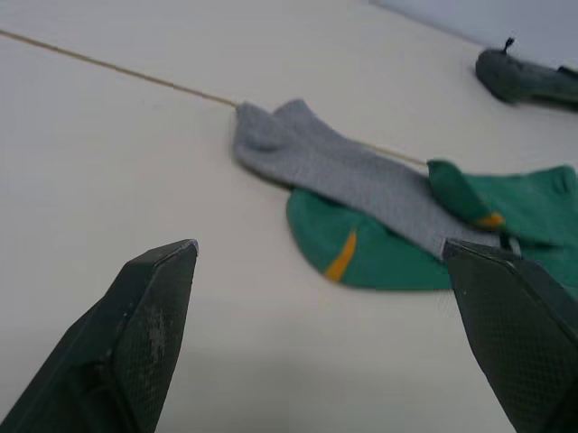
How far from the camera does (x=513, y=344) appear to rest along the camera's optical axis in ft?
0.23

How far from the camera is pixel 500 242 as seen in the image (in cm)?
24.1

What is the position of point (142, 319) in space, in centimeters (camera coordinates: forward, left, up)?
(6.3, 2.6, -1.9)

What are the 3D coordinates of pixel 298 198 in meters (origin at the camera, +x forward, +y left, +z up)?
(0.210, -0.005, 0.008)

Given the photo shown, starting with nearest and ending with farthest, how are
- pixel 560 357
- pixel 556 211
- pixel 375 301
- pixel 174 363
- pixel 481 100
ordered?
pixel 560 357 < pixel 174 363 < pixel 375 301 < pixel 556 211 < pixel 481 100

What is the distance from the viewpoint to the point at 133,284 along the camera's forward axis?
0.220 feet

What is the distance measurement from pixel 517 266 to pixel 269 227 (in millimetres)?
143

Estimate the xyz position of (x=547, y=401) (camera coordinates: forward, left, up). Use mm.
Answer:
(61, -44, -33)

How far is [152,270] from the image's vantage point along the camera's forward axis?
7.1cm

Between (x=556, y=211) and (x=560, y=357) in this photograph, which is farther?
(x=556, y=211)

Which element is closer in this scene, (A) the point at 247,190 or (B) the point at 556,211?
(A) the point at 247,190

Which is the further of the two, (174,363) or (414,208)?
(414,208)

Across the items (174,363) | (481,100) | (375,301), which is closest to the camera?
(174,363)

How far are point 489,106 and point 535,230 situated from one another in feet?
0.73

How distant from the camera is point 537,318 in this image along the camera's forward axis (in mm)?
63

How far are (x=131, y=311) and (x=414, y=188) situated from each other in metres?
0.21

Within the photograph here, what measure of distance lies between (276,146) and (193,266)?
5.91 inches

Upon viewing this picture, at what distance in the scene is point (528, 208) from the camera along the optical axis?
0.925 feet

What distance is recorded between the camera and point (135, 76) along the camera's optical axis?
26.2 cm

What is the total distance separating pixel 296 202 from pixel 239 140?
6.1cm

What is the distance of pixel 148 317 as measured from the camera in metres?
0.07

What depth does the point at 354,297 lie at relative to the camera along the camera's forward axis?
0.19 metres

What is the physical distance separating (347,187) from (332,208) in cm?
2.0
